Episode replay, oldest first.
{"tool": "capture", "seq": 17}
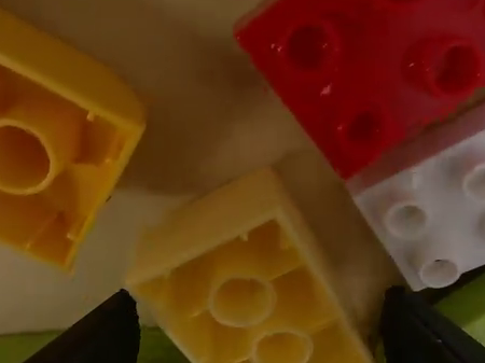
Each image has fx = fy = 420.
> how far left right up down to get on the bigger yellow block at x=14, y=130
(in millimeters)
left: 43 mm / up: 45 mm
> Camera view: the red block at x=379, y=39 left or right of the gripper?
right
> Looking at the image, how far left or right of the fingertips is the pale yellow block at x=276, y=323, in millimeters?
right: 3 mm
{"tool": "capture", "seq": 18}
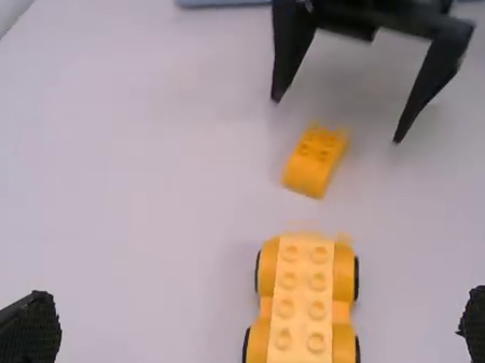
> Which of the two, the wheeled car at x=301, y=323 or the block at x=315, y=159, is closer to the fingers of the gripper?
the wheeled car
